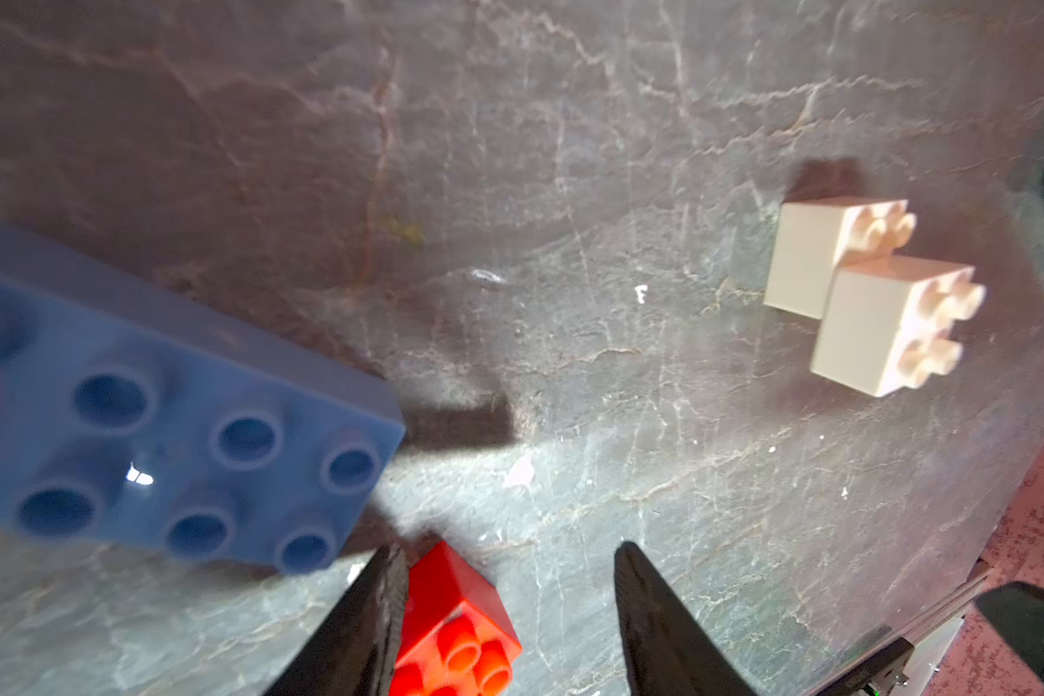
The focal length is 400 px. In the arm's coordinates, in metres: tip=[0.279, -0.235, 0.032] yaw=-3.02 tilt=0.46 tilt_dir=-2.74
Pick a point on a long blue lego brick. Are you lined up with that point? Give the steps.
Long blue lego brick: pixel (142, 423)
Spot straight below the gripper: (477, 507)
Gap right in the picture ≈ -0.055 m
Gap up in the picture ≈ 0.052 m
Picture right, in the arm's axes = (cos(yaw), sin(yaw)) = (cos(-3.02), sin(-3.02)) = (-0.993, -0.121)
Picture up, in the arm's axes = (-sin(yaw), cos(yaw)) = (0.121, -0.993)
Move = gap right × picture right + gap up × picture up = -0.055 × (-0.993, -0.121) + 0.052 × (0.121, -0.993) = (0.061, -0.045) m
Goal = tip + move = (0.279, -0.235) + (0.061, -0.045) = (0.340, -0.280) m
Length of the move = √(0.061² + (-0.045)²) = 0.076 m
Lined up (within 0.02 m)? 0.076 ≥ 0.02, so no
